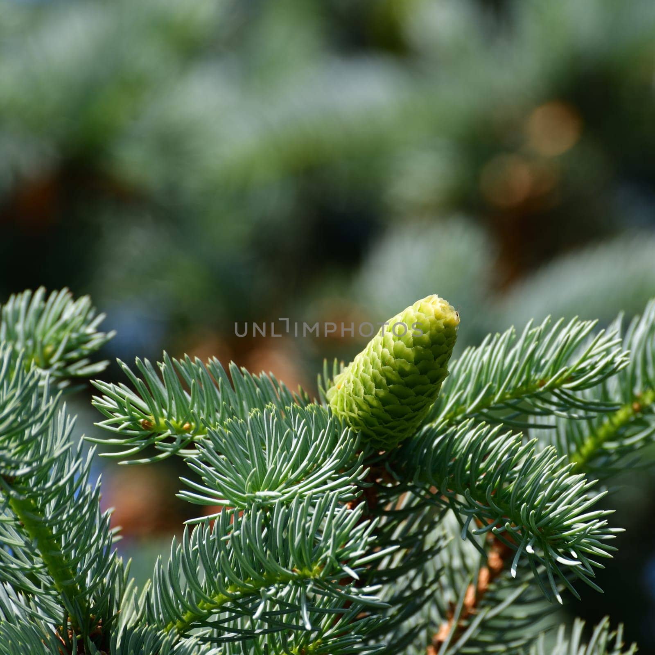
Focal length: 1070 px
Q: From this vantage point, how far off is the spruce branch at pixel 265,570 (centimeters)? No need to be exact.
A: About 33 cm.
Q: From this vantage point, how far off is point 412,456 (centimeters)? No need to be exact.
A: About 37 cm.
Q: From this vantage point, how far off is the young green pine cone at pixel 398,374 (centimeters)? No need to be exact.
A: About 34 cm.
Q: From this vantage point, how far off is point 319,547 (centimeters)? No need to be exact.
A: About 32 cm.
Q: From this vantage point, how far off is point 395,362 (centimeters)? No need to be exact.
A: About 35 cm.
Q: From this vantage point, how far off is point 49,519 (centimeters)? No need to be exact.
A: About 33 cm.
